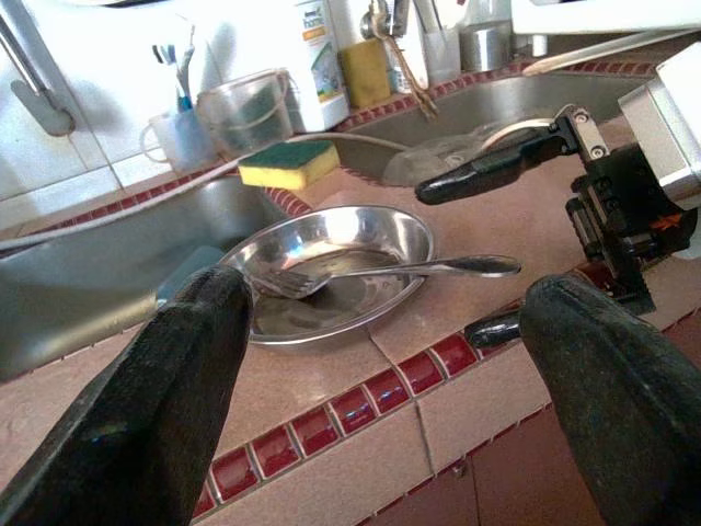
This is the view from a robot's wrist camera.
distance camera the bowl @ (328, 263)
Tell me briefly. Along the camera's viewing axis, the bowl @ (328, 263) is 32.7 cm out.
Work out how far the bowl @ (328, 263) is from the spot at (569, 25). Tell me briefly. The spot at (569, 25) lies at a distance from the bowl @ (328, 263) of about 58.2 cm.
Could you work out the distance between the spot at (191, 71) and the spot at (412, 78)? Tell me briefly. The spot at (412, 78) lies at a distance from the spot at (191, 71) of about 34.3 cm.
